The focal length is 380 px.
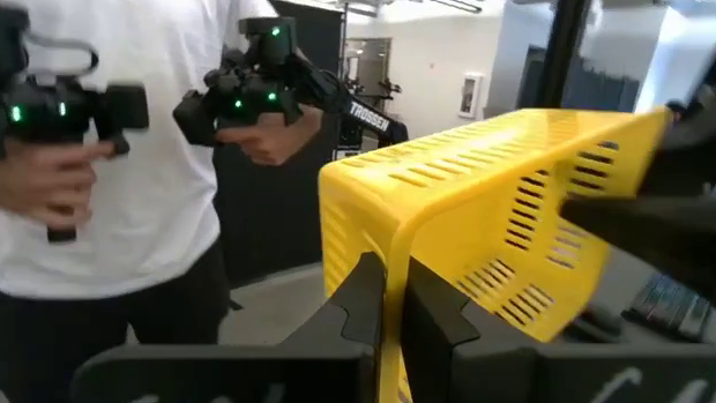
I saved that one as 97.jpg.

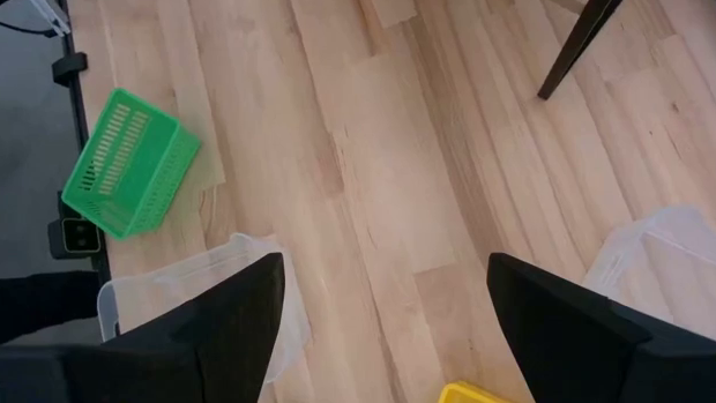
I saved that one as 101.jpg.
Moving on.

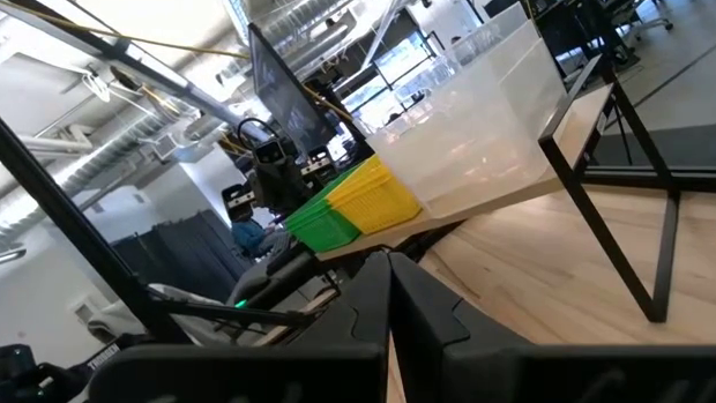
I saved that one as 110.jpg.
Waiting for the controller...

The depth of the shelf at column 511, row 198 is 31.8 cm.
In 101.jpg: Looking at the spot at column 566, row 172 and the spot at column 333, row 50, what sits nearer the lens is the spot at column 566, row 172.
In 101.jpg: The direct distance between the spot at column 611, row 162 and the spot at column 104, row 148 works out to 56.6 cm.
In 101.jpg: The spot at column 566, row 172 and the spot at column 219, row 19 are 45.1 cm apart.
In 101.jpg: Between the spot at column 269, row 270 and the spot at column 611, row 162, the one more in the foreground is the spot at column 269, row 270.
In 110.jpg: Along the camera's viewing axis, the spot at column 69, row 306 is 376.4 cm out.
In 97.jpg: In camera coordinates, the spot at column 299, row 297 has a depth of 246.1 cm.
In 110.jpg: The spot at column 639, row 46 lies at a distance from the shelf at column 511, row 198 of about 479.4 cm.
